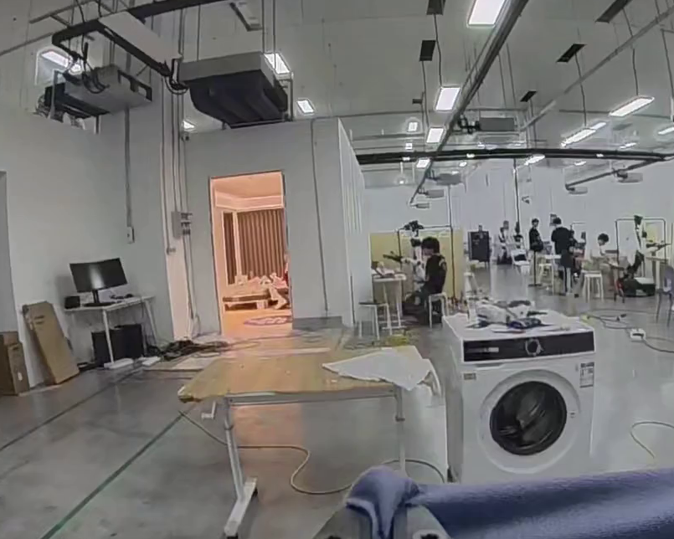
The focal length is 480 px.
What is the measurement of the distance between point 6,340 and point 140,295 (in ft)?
7.04

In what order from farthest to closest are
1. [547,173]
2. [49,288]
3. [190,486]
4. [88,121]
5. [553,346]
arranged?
[547,173] > [88,121] > [49,288] > [190,486] > [553,346]

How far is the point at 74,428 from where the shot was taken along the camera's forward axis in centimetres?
333.0

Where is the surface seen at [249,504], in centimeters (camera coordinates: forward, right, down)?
(207.1, -44.1, 111.5)

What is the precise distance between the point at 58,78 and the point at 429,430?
5.90m

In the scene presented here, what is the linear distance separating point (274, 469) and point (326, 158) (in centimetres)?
504.6

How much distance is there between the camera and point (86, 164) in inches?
227.00

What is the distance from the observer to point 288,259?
22.561 ft

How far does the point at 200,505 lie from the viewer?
2.19 metres

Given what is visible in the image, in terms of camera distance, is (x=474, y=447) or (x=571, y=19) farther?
(x=571, y=19)

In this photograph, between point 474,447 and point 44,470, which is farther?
point 44,470

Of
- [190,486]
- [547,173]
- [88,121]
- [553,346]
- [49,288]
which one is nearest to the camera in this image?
[553,346]

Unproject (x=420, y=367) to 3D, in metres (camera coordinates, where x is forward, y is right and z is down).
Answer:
(1.823, 0.329, 0.385)

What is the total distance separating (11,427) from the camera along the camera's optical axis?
326.7cm

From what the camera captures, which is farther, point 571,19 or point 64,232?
point 571,19

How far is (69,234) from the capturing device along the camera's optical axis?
5402mm

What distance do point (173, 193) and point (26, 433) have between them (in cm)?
409.9

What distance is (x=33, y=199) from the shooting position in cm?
476.7

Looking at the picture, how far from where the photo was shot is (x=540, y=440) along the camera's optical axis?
1891 millimetres

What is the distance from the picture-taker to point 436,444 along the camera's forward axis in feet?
9.09

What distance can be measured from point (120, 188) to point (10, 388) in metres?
3.13

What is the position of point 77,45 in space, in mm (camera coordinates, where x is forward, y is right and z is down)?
(4996, -3264, -2814)

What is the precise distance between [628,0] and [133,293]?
9045mm
